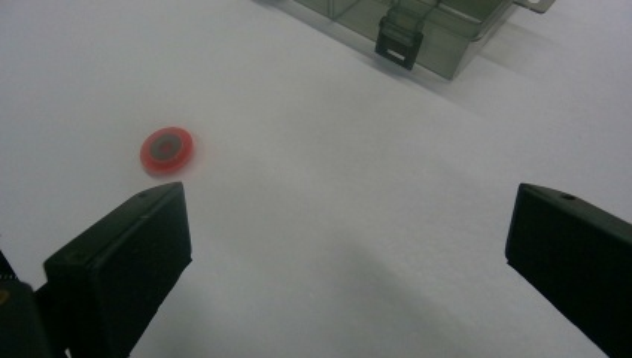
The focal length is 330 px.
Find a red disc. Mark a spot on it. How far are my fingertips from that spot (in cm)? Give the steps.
Where the fingertips would meet: at (341, 197), depth: about 11.2 cm
Red disc: at (167, 145), depth: about 18.0 cm
Forward = object depth - fingertip depth = 18.0 - 11.2 = 6.8 cm
Right of the fingertips: about -9.1 cm
Down from the fingertips: about -2.5 cm
Straight-line distance = sqrt(forward^2 + right^2 + down^2) = sqrt(6.8^2 + (-9.1)^2 + (-2.5)^2) = 11.6 cm
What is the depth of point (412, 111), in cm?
19.3
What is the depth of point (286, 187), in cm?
17.2
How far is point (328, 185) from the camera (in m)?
0.172
